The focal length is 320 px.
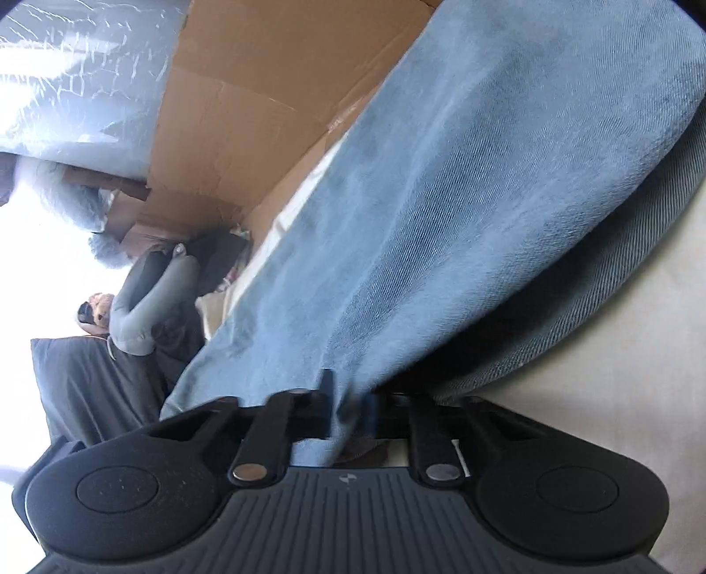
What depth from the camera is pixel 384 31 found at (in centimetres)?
23.2

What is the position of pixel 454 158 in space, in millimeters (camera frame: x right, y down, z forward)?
(52, -68, 139)

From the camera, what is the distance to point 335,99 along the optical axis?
0.32m

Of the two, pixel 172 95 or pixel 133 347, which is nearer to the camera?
pixel 172 95

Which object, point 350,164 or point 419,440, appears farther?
point 350,164

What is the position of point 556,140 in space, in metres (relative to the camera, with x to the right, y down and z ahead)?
(0.089, -0.068, 0.105)

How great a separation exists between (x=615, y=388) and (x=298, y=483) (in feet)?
0.37

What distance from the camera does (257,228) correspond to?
0.56 m

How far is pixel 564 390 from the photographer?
10.3 cm

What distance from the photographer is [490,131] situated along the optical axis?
13.0 centimetres

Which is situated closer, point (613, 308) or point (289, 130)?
point (613, 308)

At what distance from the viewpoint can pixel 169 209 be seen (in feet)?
1.94

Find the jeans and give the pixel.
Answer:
(441,198)

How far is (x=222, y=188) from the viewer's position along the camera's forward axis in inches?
21.09

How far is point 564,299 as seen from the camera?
0.10 meters

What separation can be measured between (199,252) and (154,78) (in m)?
0.39

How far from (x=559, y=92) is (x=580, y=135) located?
0.03 metres

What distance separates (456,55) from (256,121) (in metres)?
0.29
